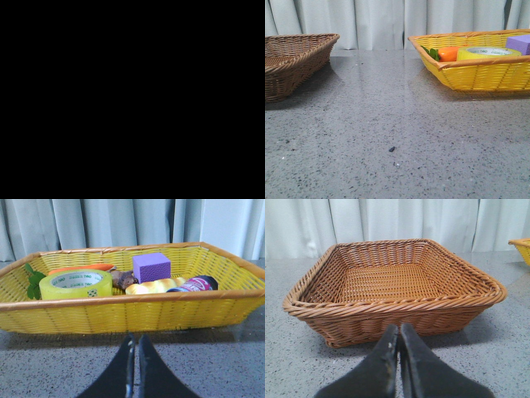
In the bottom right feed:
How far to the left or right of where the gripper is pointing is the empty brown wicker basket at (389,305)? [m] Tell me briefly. I'd say 0.006 m to the left.
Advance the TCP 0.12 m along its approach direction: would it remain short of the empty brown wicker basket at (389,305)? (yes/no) No
